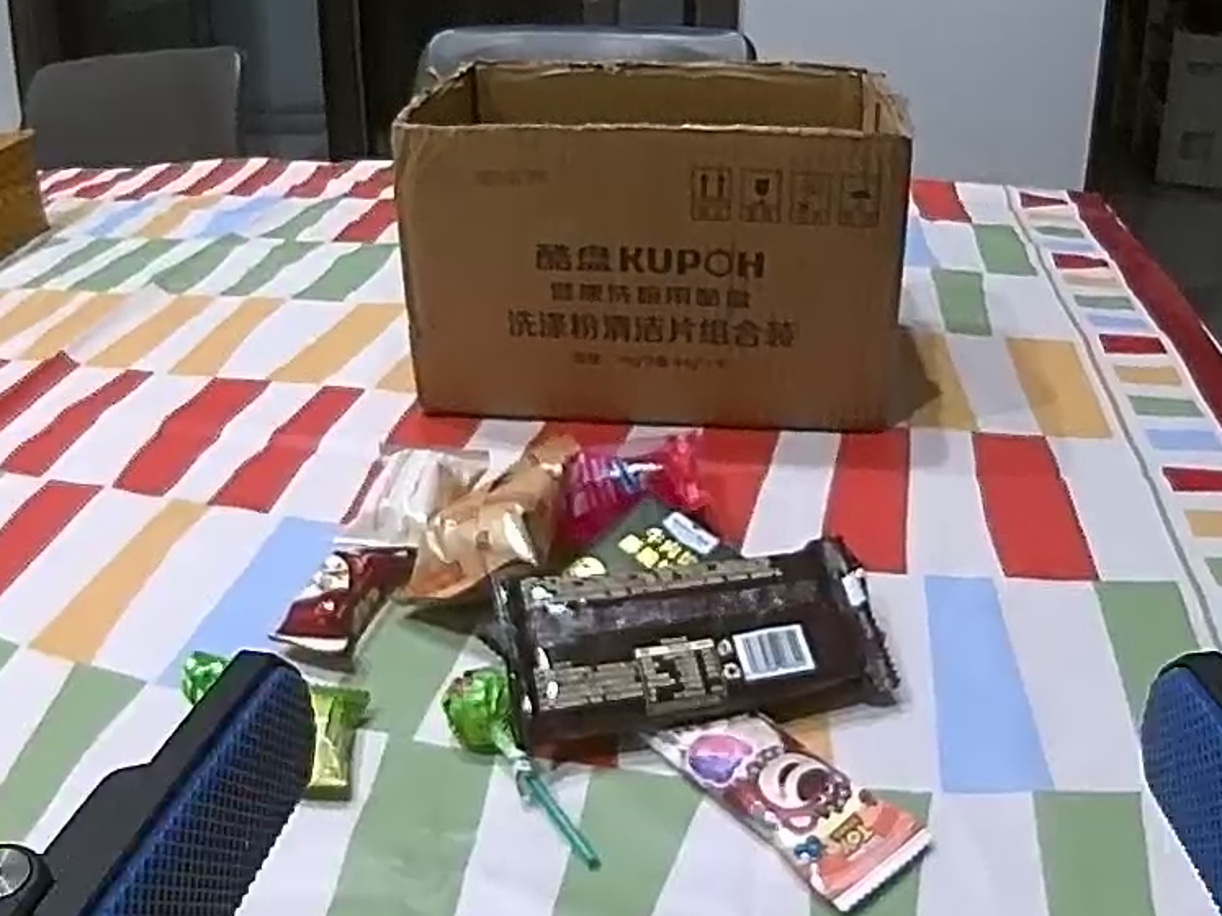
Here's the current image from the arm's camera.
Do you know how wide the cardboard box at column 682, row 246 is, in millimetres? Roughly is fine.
226 millimetres

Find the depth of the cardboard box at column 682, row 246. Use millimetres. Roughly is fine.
440 millimetres

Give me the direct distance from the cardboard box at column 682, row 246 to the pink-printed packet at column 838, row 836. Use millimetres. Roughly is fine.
261 millimetres

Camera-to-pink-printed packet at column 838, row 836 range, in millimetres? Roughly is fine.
265 millimetres

